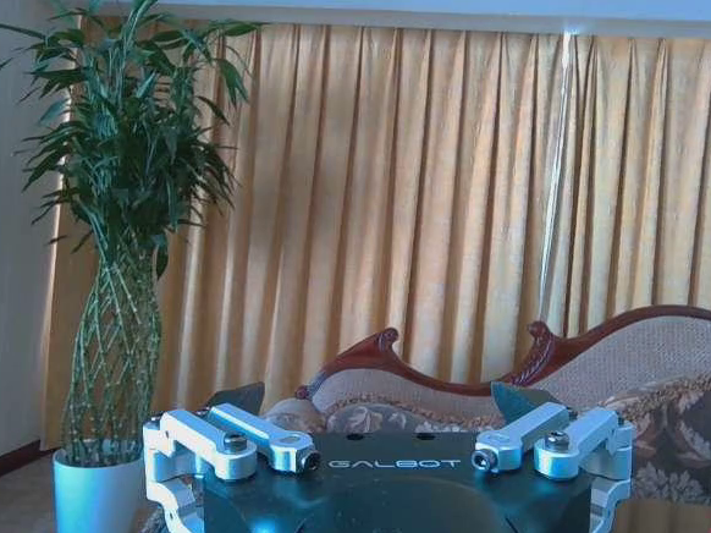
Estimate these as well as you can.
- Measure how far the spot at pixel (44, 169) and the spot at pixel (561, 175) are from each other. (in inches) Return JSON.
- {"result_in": 86.3}
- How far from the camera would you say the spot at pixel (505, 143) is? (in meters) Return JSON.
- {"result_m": 2.370}
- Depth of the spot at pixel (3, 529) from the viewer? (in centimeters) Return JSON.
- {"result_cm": 182.2}
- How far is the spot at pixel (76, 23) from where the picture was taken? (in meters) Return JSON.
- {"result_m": 2.498}
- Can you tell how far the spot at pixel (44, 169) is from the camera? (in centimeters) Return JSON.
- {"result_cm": 168.4}
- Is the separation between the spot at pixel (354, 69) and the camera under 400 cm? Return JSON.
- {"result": true}
